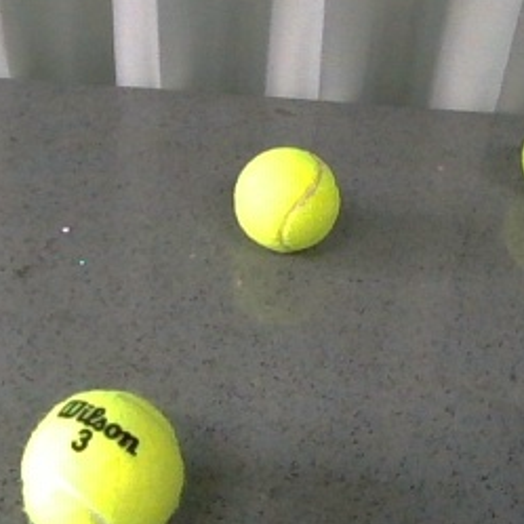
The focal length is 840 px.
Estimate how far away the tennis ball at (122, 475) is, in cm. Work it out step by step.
Real size ~ 6.5 cm
Opposite edges: (22, 475), (182, 475)
Size in the image = 182 - 22 = 160 px
Distance = focal length * real size / size in the image = 840 * 6.5 / 160 = 34.1 cm
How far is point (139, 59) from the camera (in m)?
0.715
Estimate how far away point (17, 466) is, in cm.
39.4
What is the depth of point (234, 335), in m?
0.475
